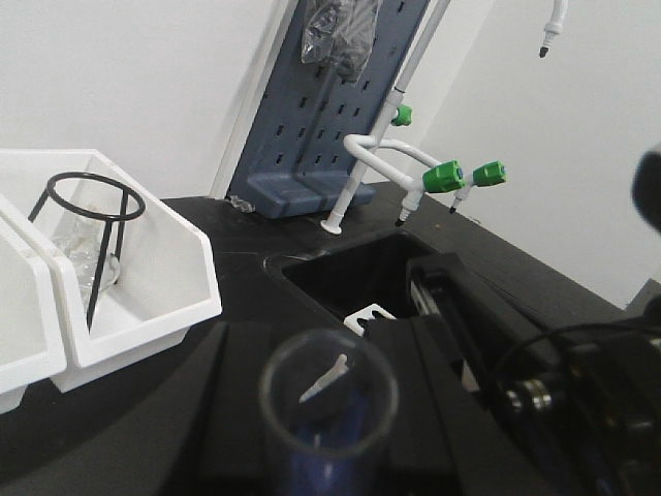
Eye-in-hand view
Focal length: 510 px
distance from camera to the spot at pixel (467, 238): 1.31 m
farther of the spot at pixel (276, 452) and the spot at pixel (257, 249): the spot at pixel (257, 249)
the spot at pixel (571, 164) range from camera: 1.33 m
